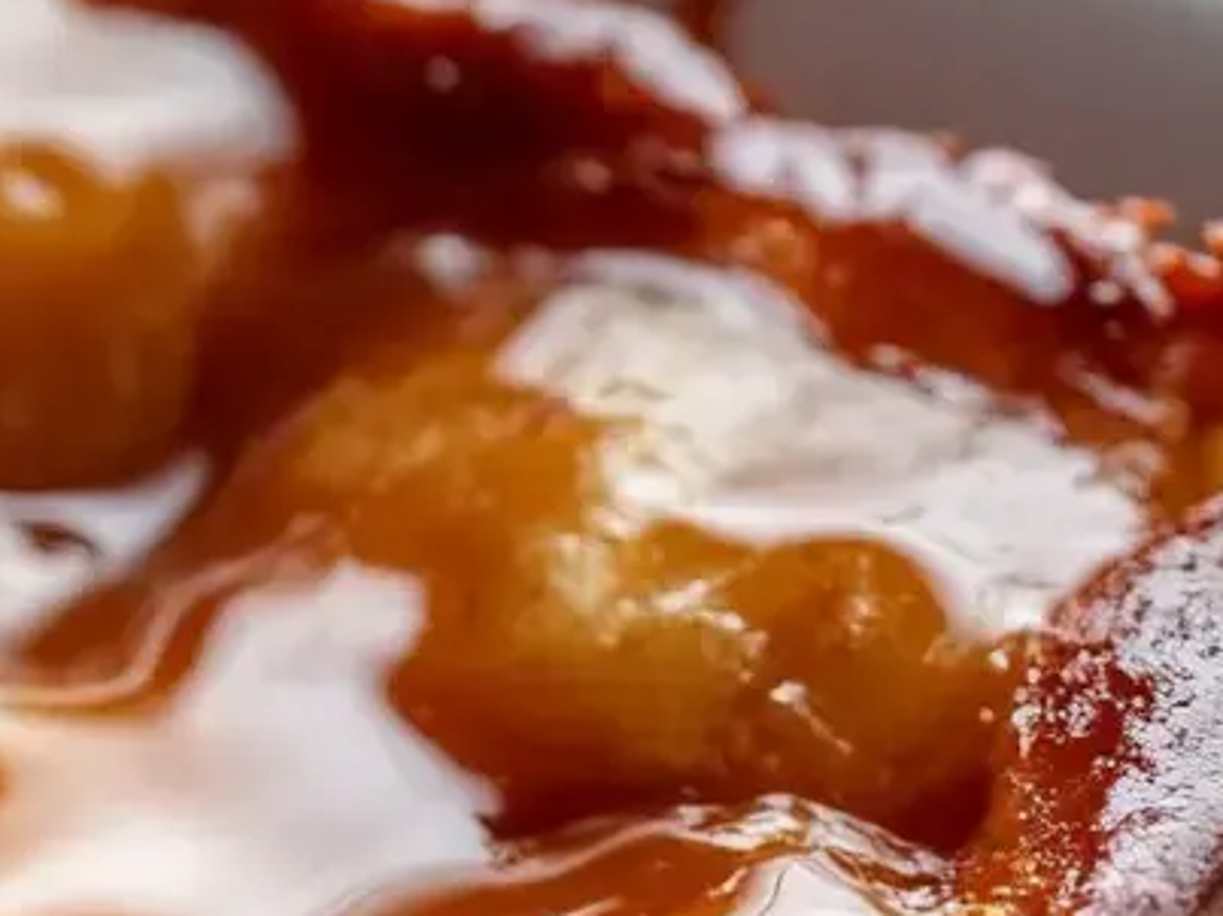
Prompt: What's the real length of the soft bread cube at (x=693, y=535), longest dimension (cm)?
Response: 3.3 centimeters

